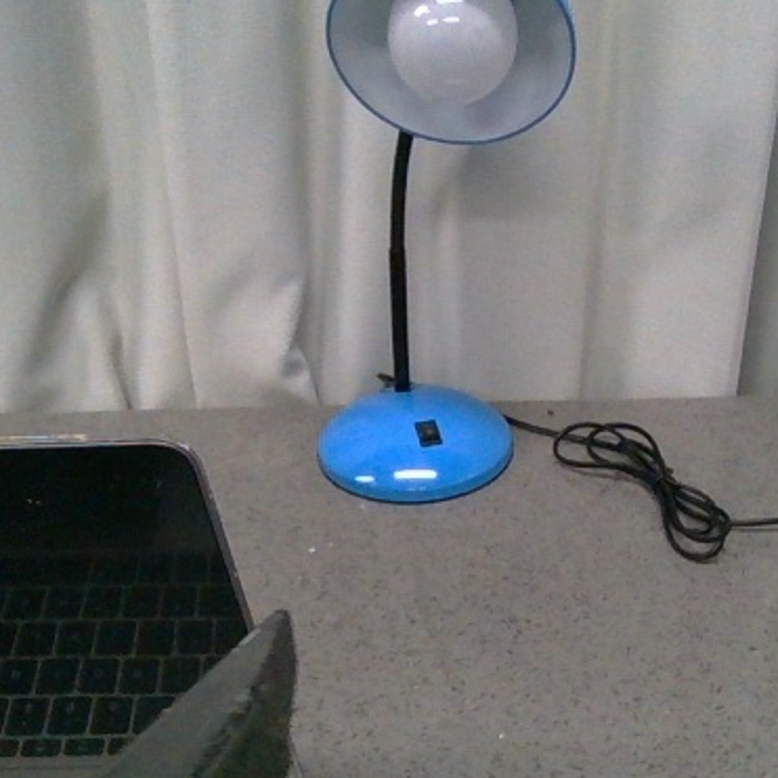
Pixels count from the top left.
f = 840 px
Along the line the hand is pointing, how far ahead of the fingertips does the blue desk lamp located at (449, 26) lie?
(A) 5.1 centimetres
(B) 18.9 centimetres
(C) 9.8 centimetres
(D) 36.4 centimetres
(D)
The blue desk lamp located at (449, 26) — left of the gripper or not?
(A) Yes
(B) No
(A)
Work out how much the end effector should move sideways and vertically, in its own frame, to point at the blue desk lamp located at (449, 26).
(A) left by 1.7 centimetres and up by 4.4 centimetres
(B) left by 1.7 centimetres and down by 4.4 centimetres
(A)
